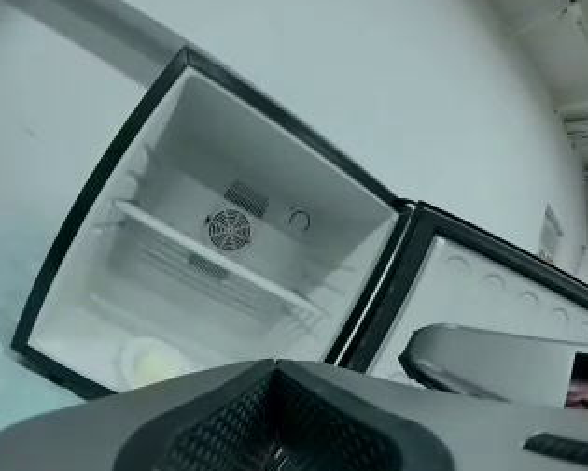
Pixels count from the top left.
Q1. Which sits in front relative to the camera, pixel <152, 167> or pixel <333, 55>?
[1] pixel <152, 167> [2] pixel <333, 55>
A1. [1] pixel <152, 167>

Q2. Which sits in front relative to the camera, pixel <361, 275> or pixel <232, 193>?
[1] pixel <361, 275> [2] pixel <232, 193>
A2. [1] pixel <361, 275>

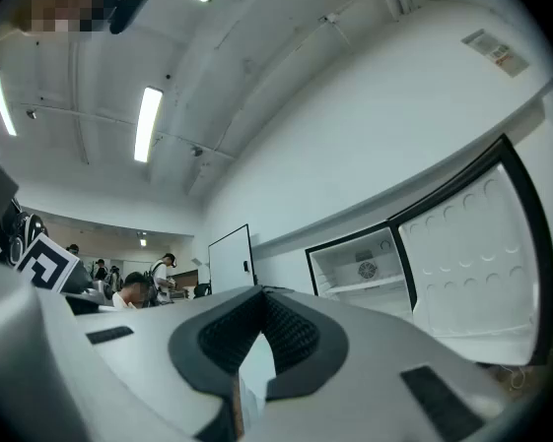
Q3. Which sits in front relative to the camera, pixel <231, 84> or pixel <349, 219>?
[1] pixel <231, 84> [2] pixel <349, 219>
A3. [2] pixel <349, 219>

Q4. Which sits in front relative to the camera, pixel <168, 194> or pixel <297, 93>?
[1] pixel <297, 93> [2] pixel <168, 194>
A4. [1] pixel <297, 93>

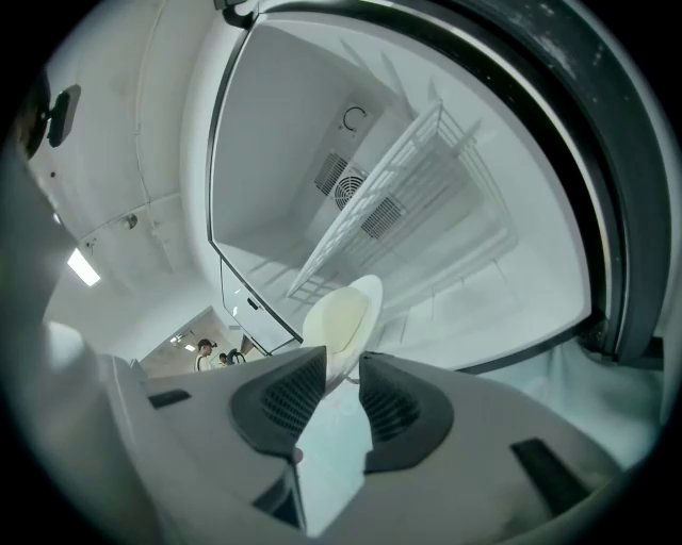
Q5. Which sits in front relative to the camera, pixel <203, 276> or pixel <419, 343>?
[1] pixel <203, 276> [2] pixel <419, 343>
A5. [2] pixel <419, 343>

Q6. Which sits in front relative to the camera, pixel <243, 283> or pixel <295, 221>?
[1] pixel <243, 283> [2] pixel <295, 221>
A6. [1] pixel <243, 283>

